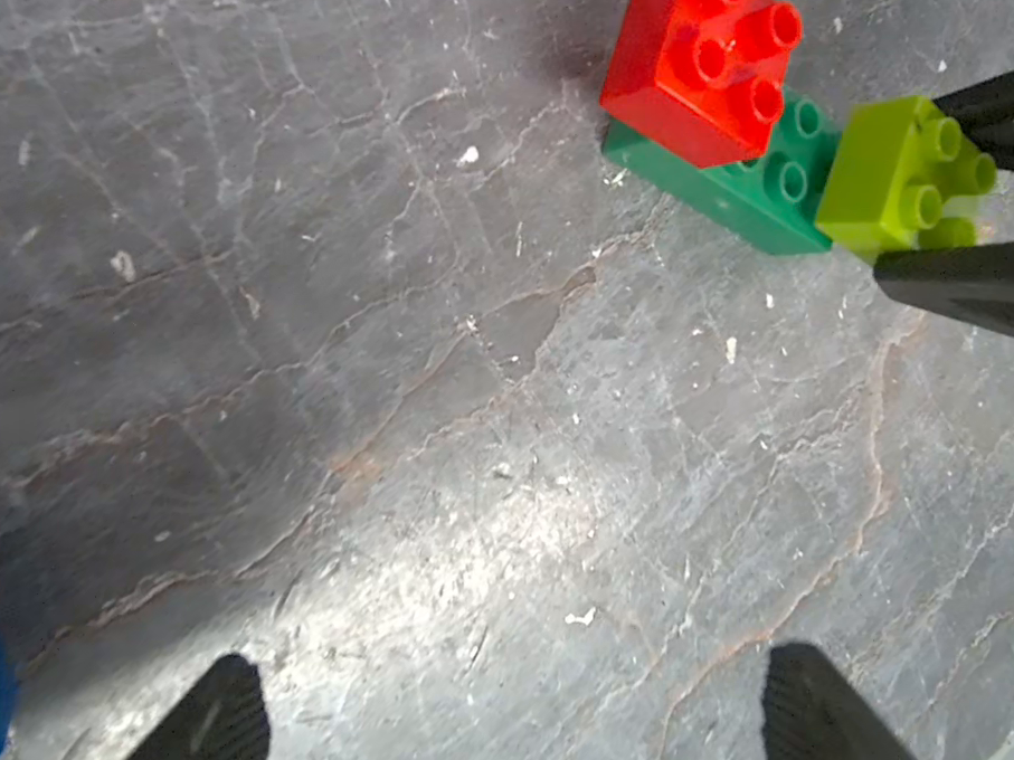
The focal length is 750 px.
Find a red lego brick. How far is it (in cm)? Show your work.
Position in the image: (707, 43)
Endpoints: (621, 29), (783, 79)
Span in the image = sqrt((783 - 621)**2 + (79 - 29)**2) = 170 px
True span ~ 3.5 cm
Depth = focal length * true span / span in the image = 750 * 3.5 / 170 = 15.4 cm
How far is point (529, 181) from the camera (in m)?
0.172
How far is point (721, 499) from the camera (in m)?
0.198
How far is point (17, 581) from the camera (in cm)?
12.3
